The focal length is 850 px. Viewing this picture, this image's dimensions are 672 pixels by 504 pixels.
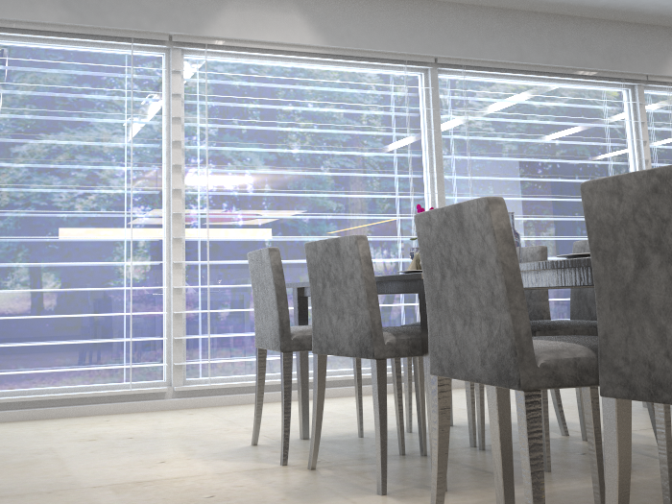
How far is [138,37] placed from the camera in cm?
476

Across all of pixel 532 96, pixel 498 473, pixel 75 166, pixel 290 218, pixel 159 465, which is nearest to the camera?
pixel 498 473

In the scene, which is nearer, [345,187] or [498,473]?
[498,473]

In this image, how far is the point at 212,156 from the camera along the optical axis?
5.02 meters

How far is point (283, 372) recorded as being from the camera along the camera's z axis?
121 inches

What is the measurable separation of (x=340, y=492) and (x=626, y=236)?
56.4 inches

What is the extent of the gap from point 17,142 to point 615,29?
13.8 ft

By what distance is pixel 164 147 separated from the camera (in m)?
4.91

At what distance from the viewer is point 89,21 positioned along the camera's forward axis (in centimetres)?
461

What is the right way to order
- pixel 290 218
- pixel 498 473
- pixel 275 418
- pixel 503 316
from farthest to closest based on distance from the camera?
1. pixel 290 218
2. pixel 275 418
3. pixel 498 473
4. pixel 503 316

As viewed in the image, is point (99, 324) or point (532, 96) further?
point (532, 96)

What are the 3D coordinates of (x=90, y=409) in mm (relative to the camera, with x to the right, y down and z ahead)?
(-1284, 819, 4508)

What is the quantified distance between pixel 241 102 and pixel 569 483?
10.5ft

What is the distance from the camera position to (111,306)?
187 inches

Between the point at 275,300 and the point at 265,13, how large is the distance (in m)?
2.51

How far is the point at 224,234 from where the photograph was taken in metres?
5.02

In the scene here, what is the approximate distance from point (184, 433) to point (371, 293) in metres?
1.57

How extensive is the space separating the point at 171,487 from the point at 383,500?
0.69 metres

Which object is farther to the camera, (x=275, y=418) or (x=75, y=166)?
(x=75, y=166)

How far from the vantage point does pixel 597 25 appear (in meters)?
6.05

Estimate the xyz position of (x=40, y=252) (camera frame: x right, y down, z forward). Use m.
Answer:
(-1.61, 0.01, 4.60)

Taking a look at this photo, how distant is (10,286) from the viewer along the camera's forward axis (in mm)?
4530

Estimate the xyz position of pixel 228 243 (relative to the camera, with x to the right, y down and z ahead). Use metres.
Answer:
(-0.64, -0.05, 5.03)
